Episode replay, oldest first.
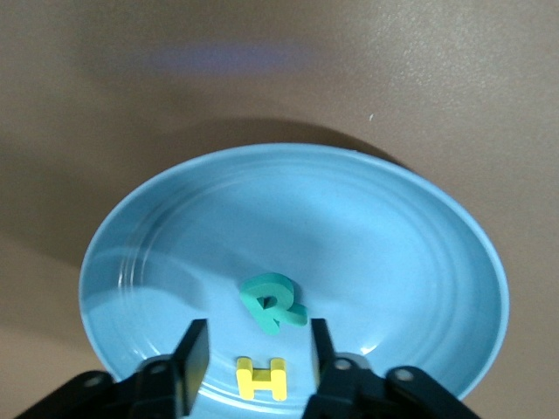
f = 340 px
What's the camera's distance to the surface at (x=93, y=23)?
12.2 cm
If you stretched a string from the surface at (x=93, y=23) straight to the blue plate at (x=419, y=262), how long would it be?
16.7 cm
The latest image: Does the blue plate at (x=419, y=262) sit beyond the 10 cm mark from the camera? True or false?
True
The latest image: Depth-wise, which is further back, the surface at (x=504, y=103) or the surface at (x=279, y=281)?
The surface at (x=279, y=281)
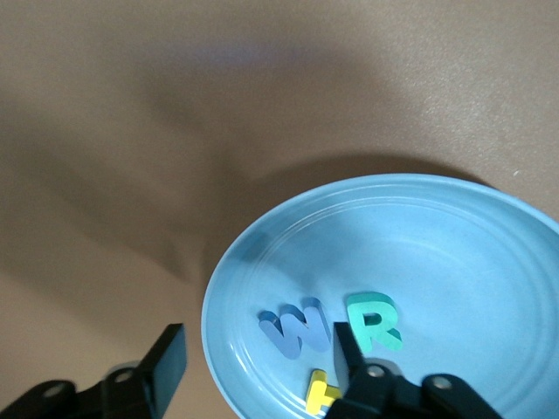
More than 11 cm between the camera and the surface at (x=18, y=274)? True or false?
True
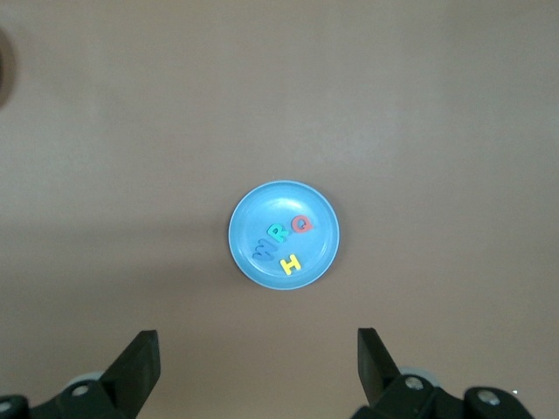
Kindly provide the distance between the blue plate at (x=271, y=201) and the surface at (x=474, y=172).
37.2 cm
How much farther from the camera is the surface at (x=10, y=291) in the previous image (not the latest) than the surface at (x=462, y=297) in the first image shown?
7.2 cm
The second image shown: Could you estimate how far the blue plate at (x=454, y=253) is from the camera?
16.5 cm
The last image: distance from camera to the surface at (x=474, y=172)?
61.0 cm
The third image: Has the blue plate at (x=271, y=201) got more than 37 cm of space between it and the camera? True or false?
True
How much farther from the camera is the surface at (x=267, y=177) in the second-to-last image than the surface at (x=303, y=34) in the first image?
5.1 cm
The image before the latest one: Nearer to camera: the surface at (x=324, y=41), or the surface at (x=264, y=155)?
The surface at (x=324, y=41)
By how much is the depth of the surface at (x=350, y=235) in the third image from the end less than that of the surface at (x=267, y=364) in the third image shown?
50.0 cm
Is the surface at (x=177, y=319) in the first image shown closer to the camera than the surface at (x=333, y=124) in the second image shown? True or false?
False
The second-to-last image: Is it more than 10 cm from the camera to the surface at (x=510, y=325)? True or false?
True
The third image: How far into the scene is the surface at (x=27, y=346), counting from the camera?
66.0 cm
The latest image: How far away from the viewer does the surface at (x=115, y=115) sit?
61.3 cm
